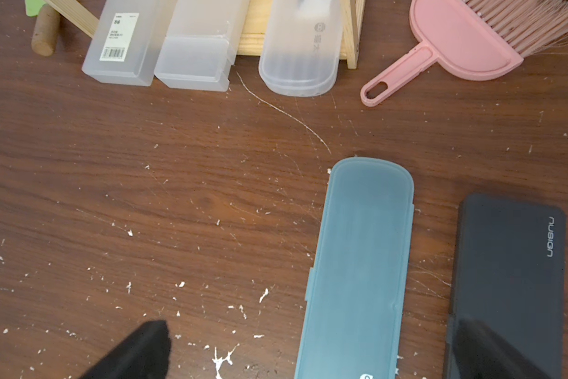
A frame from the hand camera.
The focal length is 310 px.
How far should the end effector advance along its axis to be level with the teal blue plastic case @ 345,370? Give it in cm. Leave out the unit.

8.6

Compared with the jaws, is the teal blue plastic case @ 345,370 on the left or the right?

right

